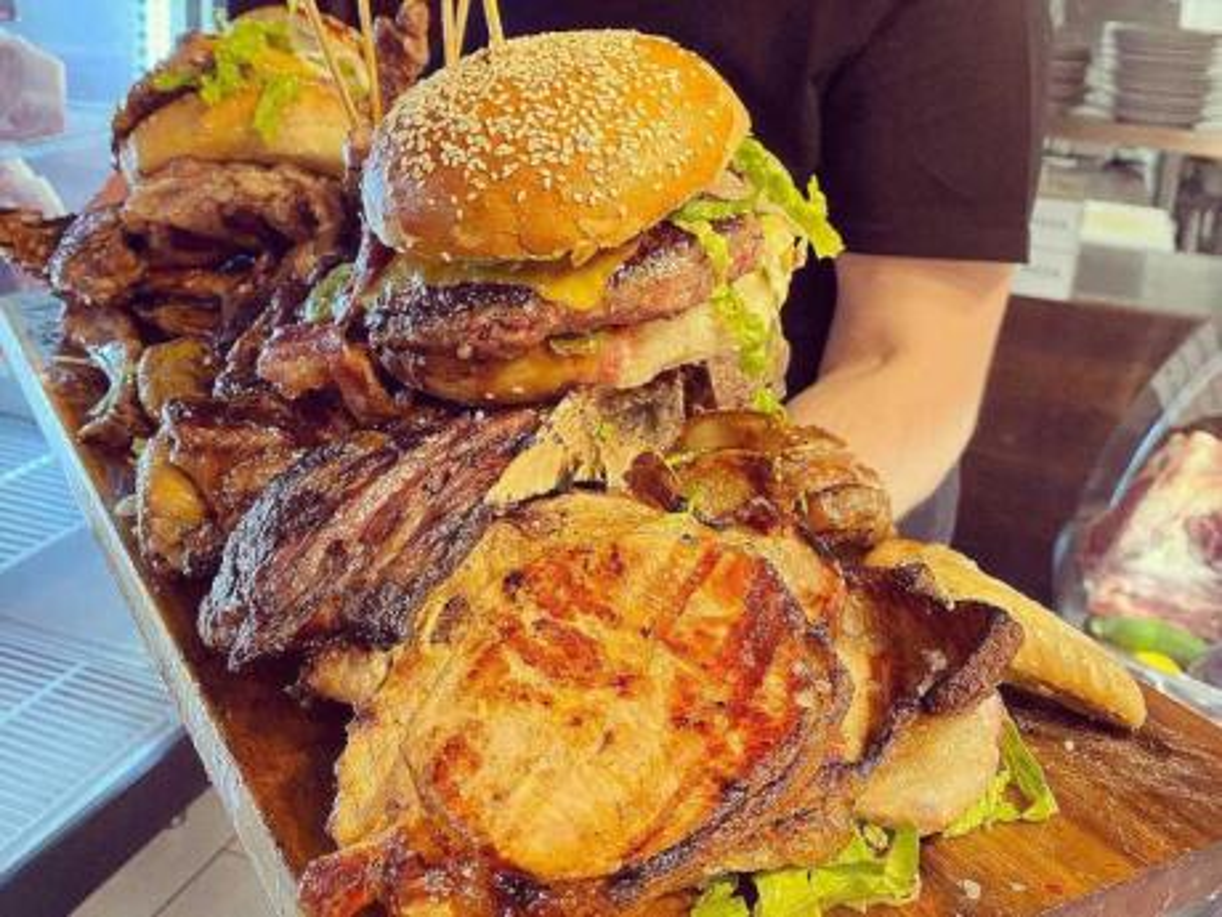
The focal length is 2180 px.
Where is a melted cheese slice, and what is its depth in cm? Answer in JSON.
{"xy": [532, 275], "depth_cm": 65.2}
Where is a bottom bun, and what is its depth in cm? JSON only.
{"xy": [936, 769], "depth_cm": 59.2}
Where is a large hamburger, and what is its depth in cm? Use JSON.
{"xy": [577, 224], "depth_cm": 62.7}
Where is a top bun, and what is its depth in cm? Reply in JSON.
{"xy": [548, 147], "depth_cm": 62.8}
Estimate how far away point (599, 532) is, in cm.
59.3
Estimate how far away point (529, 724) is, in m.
0.548
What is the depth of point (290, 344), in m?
0.715
